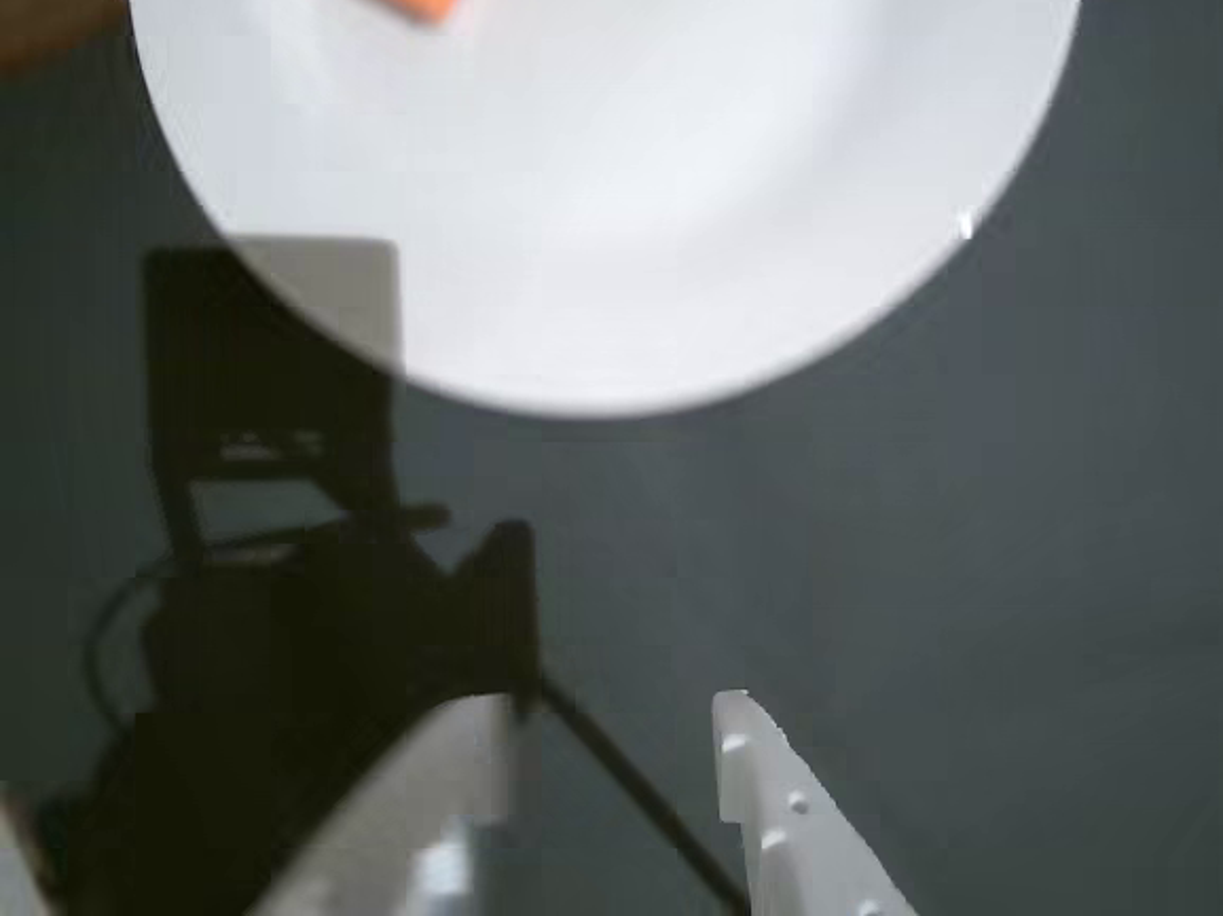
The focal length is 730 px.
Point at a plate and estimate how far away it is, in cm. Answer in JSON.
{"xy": [699, 132], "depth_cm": 15.5}
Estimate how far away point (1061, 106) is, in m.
0.170
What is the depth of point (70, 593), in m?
0.205
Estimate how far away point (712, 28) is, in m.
0.153
